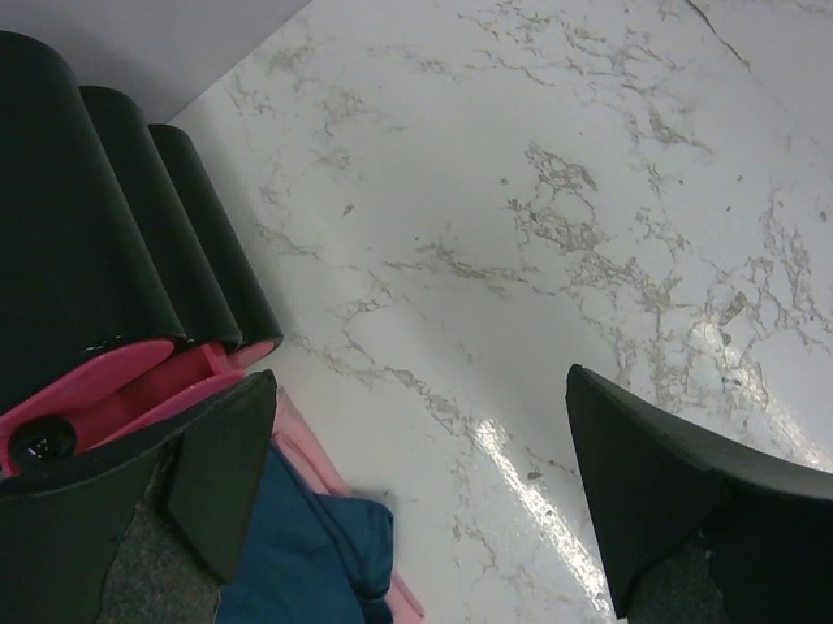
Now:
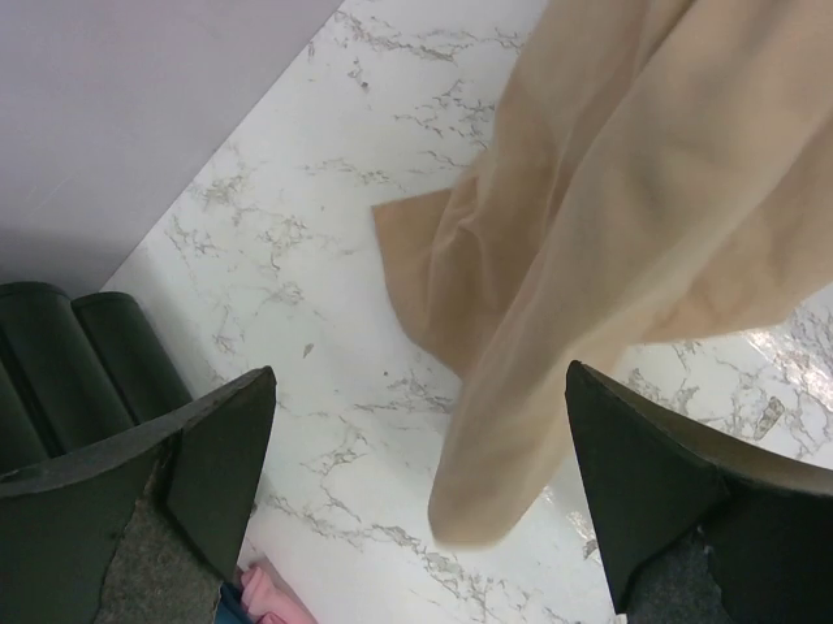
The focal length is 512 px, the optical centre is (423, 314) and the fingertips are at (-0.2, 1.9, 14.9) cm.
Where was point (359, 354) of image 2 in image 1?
[395, 218]
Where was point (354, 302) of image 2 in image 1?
[397, 173]
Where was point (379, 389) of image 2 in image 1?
[408, 250]
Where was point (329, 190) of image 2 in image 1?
[389, 72]
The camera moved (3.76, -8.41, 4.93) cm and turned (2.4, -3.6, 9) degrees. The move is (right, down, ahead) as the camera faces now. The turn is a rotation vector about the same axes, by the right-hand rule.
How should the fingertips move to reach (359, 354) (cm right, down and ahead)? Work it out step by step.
In image 1: (395, 218)
Lens distortion: small
Without the rotation = (395, 218) rotated by (-2.4, 3.6, -9) degrees = (414, 243)
Parallax in y = 243 - 354 = -111 px
Pixels from centre = 243 - 314 = -71 px
Depth = (focal length · move down - pixels from centre · move ahead) / parallax = (512 · (-8.41) - (-71) · 4.93) / (-111) = (-4305.92 - (-350.03)) / (-111) = -3955.89 / (-111) = 35.6 cm
Right of the camera = (x - centre x) · depth / focal length = (359 - 423) · 35.6 / 512 = -4.5 cm
Down from the camera = (y - centre y) · depth / focal length = (354 - 314) · 35.6 / 512 = 2.8 cm
From the fingertips = (right, down, depth) - fingertips = (-4.5, 2.8, 35.6) - (-0.2, 1.9, 14.9) = (-4.3, 0.9, 20.7) cm
Between the fingers? no
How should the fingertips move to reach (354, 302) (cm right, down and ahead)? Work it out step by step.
In image 1: (397, 173)
Lens distortion: small
Without the rotation = (397, 173) rotated by (-2.4, 3.6, -9) degrees = (409, 199)
Parallax in y = 199 - 302 = -103 px
Pixels from centre = 199 - 314 = -115 px
Depth = (focal length · move down - pixels from centre · move ahead) / parallax = (512 · (-8.41) - (-115) · 4.93) / (-103) = (-4305.92 - (-566.95)) / (-103) = -3738.97 / (-103) = 36.3 cm
Right of the camera = (x - centre x) · depth / focal length = (354 - 423) · 36.3 / 512 = -4.9 cm
Down from the camera = (y - centre y) · depth / focal length = (302 - 314) · 36.3 / 512 = -0.9 cm
From the fingertips = (right, down, depth) - fingertips = (-4.9, -0.9, 36.3) - (-0.2, 1.9, 14.9) = (-4.7, -2.8, 21.4) cm
Between the fingers? no
